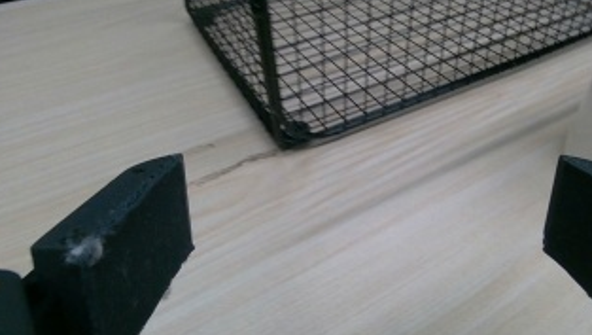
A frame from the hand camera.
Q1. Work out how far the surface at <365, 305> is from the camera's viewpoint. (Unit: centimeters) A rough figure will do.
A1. 16 centimeters

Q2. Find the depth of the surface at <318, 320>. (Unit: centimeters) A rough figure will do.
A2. 16 centimeters

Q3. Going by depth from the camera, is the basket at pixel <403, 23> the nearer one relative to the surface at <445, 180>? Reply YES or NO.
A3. NO

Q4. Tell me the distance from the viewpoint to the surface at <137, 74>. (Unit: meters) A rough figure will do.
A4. 0.30 meters

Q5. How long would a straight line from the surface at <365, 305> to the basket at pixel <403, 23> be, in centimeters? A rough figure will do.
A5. 24 centimeters

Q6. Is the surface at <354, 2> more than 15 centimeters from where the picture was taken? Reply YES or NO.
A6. YES

